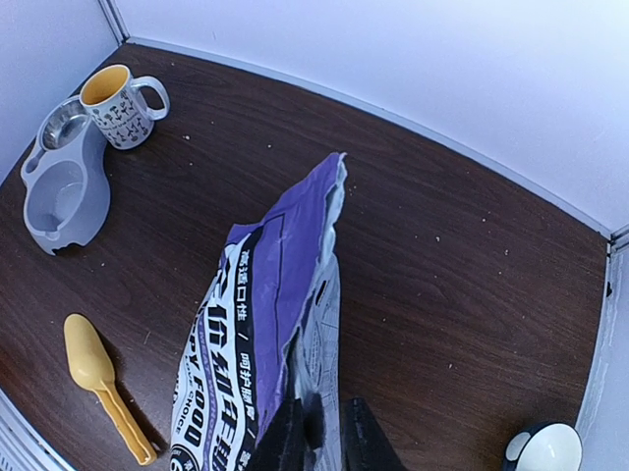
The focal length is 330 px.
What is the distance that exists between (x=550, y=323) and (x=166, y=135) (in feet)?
2.198

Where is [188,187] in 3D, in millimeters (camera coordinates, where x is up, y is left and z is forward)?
(66, 191, 459)

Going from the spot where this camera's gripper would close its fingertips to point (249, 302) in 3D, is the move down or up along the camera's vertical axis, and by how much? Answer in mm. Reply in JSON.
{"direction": "up", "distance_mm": 21}

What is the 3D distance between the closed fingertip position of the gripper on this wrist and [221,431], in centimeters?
12.4

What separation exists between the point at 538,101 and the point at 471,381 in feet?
1.290

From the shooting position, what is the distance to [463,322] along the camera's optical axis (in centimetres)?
39.9

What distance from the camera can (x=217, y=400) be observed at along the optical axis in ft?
0.614

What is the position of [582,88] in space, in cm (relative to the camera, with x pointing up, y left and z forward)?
(19.2, -34.8, 31.7)

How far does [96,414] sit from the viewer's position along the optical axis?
12.98 inches

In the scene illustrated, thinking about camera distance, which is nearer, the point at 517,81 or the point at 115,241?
the point at 517,81

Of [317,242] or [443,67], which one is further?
[443,67]

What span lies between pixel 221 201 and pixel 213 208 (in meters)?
0.015

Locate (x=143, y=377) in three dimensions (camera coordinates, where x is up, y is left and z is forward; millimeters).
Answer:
(-183, 223, 357)

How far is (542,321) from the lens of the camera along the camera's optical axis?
0.400 m

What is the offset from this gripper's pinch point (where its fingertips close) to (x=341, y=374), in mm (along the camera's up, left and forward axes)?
(-113, -25, 281)

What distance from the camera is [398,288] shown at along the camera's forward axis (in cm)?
41.4

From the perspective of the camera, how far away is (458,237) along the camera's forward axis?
44.4 cm

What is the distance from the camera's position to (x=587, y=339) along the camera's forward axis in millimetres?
389

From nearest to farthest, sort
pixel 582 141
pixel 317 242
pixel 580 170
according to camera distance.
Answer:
pixel 317 242 < pixel 582 141 < pixel 580 170

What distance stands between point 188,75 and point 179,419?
577 mm

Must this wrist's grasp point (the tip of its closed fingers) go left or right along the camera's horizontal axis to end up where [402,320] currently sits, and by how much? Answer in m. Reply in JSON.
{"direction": "right", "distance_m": 0.102}

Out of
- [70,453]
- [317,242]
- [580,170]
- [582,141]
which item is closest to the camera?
[317,242]

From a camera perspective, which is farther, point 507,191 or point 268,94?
point 268,94

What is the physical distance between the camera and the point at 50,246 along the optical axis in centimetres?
38.8

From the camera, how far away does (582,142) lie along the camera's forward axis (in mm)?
380

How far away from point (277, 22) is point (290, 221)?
47.5cm

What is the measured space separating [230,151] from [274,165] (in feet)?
0.246
